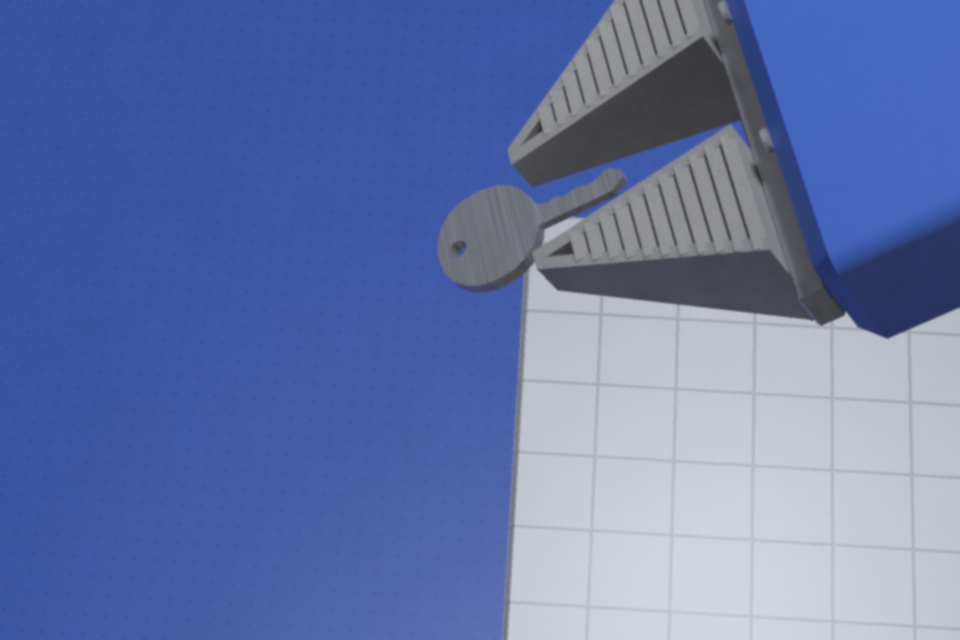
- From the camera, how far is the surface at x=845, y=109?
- 44.6 cm
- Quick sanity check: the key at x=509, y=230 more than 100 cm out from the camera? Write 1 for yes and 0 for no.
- 0
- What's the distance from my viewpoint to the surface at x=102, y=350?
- 159.0 cm
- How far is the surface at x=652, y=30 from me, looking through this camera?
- 48.2 cm
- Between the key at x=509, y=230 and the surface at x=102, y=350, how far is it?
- 113.0 cm
